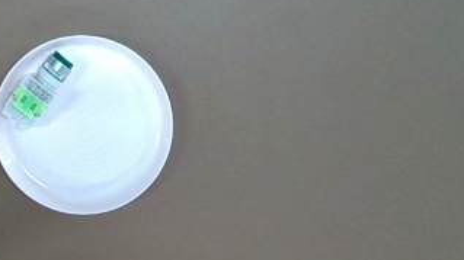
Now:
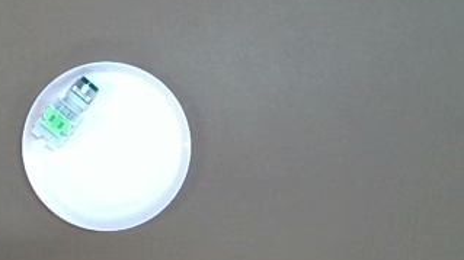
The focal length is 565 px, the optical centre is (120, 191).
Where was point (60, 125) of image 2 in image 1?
[32, 107]
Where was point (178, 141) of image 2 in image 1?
[158, 120]
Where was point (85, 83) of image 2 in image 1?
[57, 59]
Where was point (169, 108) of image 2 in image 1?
[149, 84]
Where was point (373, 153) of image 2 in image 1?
[361, 129]
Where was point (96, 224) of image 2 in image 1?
[75, 207]
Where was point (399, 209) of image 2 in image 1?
[383, 186]
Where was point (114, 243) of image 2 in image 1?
[94, 225]
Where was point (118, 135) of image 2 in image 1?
[95, 113]
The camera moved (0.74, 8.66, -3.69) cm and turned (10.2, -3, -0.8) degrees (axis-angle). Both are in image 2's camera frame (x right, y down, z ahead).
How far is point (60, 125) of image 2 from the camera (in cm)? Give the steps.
Same point in image 1: (32, 107)
Lens distortion: small
Corrected for the turn = (32, 107) rotated by (-10.2, 3, 0.8) degrees = (63, 207)
Parallax in y = 207 - 125 = 82 px
Pixels from centre = 207 - 191 = 16 px
Depth = (focal length * move down - pixels from centre * move ahead) / parallax = (565 * 8.66 - 16 * (-3.69)) / 82 = (4892.9 - (-59.04)) / 82 = 4951.94 / 82 = 60.4 cm
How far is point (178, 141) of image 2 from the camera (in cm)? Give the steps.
Same point in image 1: (158, 120)
Lens distortion: small
Corrected for the turn = (158, 120) rotated by (-10.2, 3, 0.8) degrees = (188, 222)
Parallax in y = 222 - 141 = 81 px
Pixels from centre = 222 - 191 = 31 px
Depth = (focal length * move down - pixels from centre * move ahead) / parallax = (565 * 8.66 - 31 * (-3.69)) / 81 = (4892.9 - (-114.39)) / 81 = 5007.29 / 81 = 61.8 cm
